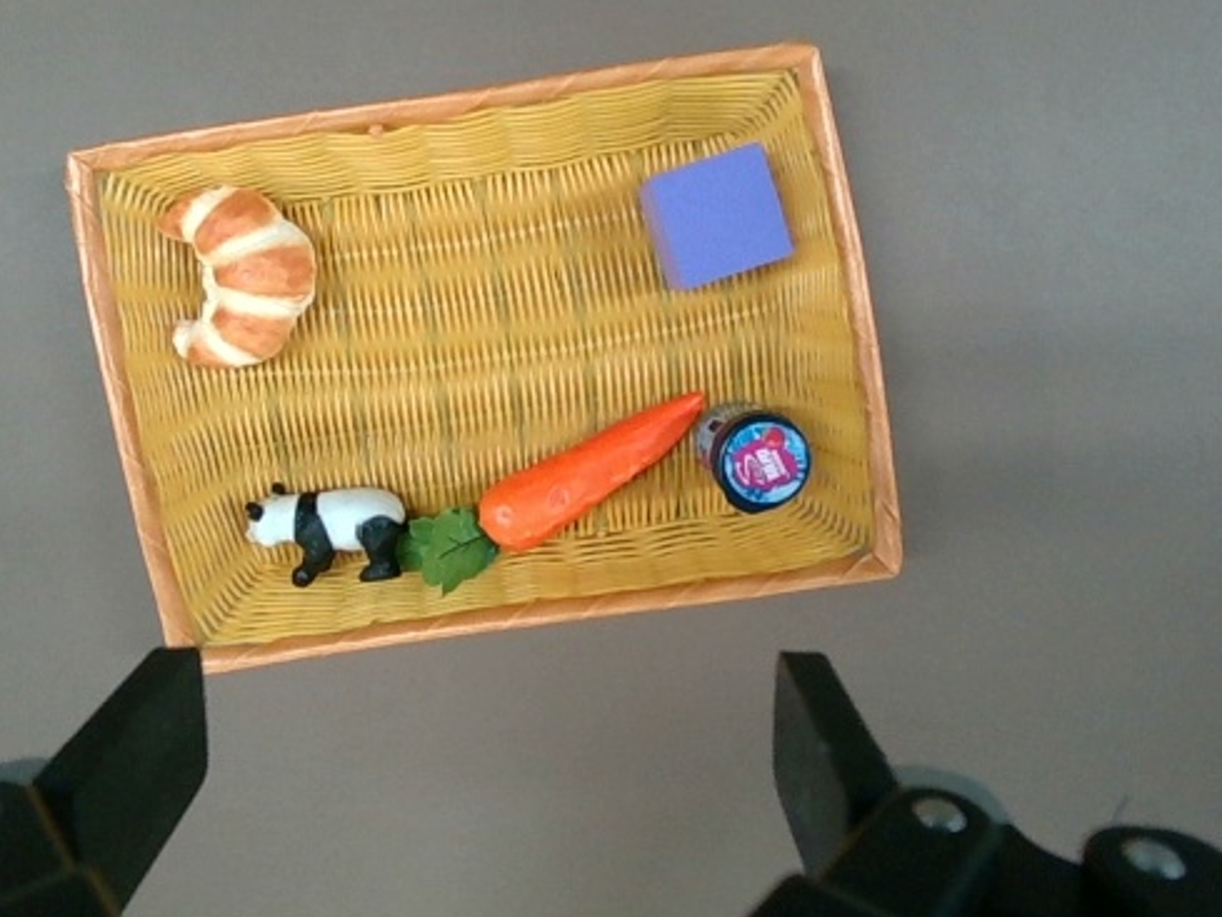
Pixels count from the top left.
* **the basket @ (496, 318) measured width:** 27.9 centimeters
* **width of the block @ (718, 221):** 6.7 centimeters
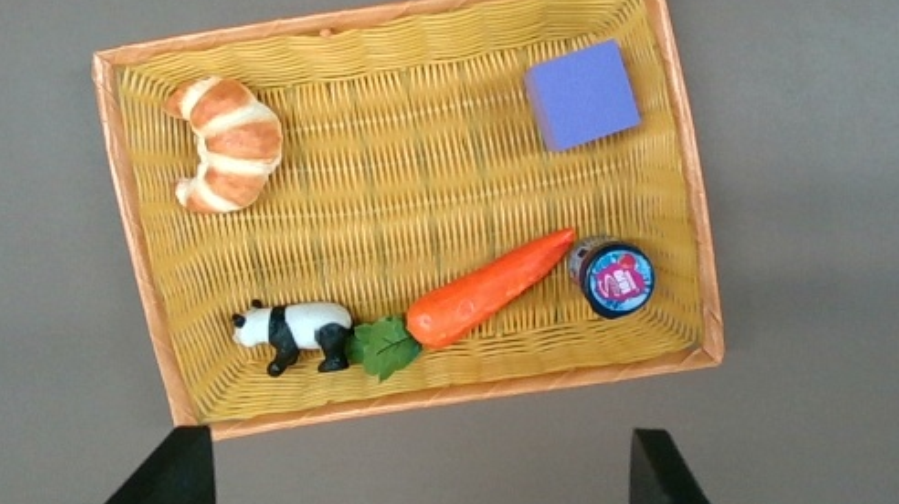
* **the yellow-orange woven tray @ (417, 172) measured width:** 27.9 centimeters
